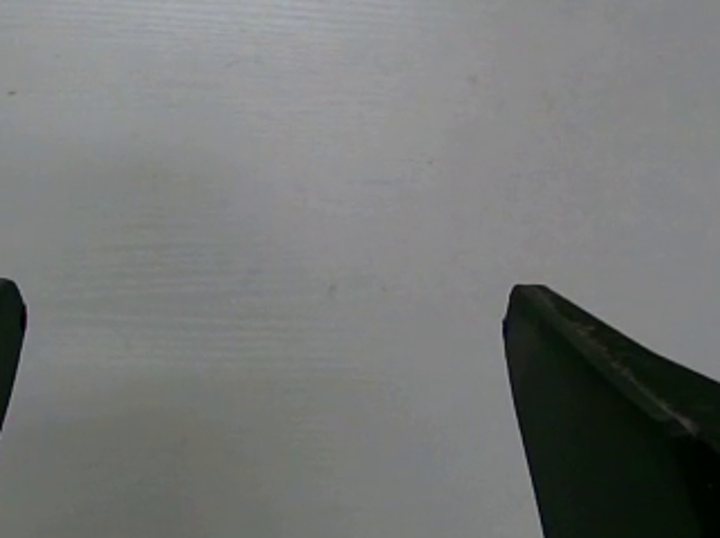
### Can you tell how far the point at (674, 478) is from the camera?
[a] 88 mm
[b] 163 mm
a

### So how far away from us is the point at (19, 476) in this picture?
[a] 405 mm
[b] 739 mm
a

### Length of the straight line joining the point at (398, 209) and the point at (667, 124)?
[a] 66 mm
[b] 143 mm
b

